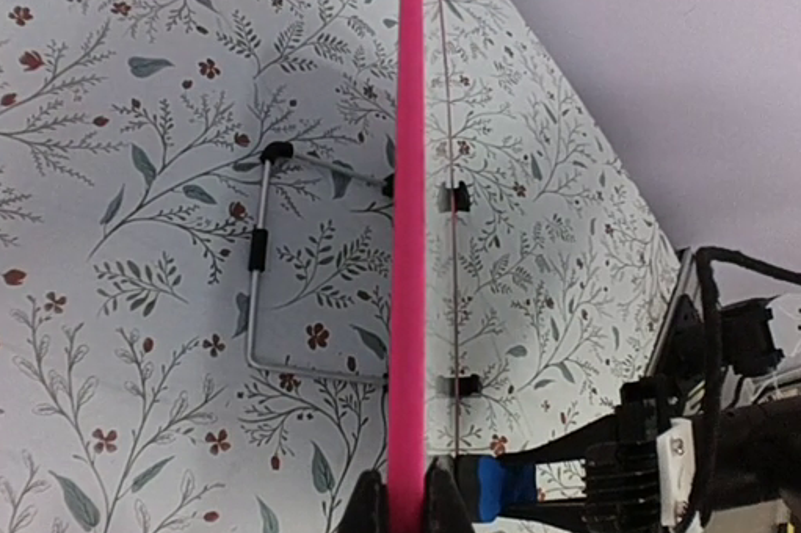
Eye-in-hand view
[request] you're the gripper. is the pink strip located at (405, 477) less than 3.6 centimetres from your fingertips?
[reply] Yes.
